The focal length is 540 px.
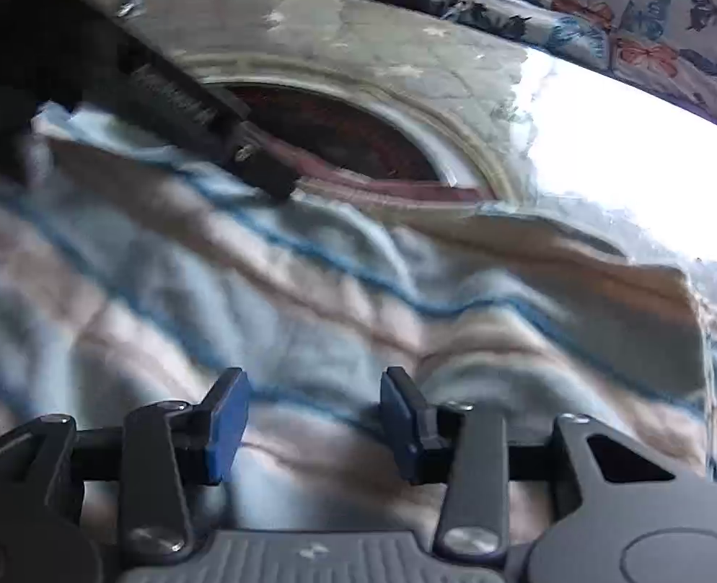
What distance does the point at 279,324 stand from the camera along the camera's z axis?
198mm

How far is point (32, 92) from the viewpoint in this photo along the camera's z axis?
0.12 metres

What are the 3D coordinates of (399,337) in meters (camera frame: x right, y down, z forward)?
(0.015, 0.017, 0.198)

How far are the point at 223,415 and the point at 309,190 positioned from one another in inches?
6.32

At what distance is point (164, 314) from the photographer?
18.8cm

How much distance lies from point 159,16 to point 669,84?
59.69 inches

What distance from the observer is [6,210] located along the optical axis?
0.640 ft

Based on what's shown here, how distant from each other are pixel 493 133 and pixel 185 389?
24.8 centimetres

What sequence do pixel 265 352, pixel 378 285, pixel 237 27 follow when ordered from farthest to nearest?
pixel 237 27, pixel 378 285, pixel 265 352

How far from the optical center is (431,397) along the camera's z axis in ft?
0.58

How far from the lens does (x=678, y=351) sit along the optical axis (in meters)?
0.18

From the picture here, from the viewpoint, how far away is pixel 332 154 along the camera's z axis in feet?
0.95

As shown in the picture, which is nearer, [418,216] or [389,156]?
[418,216]

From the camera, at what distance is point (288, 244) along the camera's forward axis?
222 millimetres

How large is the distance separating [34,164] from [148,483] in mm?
136

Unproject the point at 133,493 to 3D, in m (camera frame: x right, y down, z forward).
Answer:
(-0.030, 0.028, 0.065)

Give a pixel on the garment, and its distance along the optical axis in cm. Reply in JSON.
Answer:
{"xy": [314, 304], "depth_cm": 20.7}

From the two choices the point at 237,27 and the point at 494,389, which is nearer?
the point at 494,389
